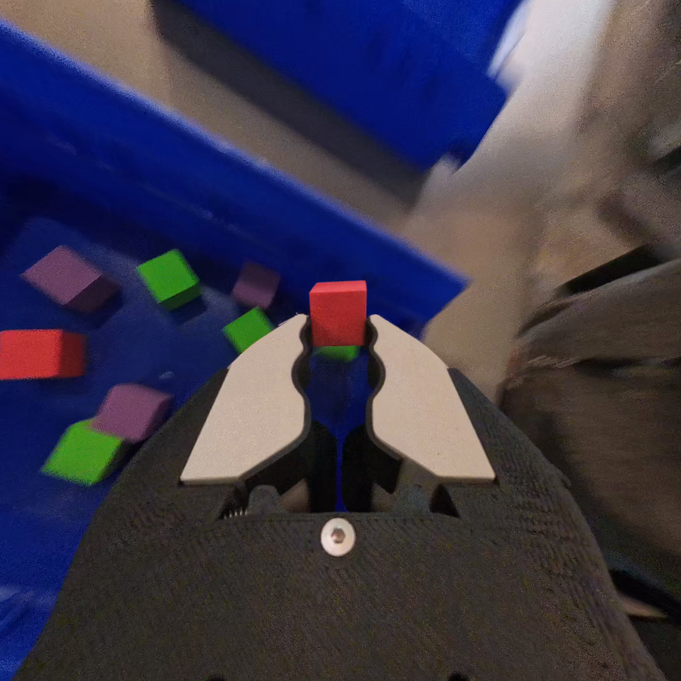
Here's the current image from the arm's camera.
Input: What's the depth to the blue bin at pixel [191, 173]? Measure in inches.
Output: 5.4 in
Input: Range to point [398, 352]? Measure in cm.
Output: 10.1 cm
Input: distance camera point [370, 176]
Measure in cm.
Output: 25.9 cm
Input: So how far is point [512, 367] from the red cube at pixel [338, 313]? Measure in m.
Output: 0.353 m
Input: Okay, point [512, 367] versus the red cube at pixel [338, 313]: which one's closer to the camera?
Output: the red cube at pixel [338, 313]
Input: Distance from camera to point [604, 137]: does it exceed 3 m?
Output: no
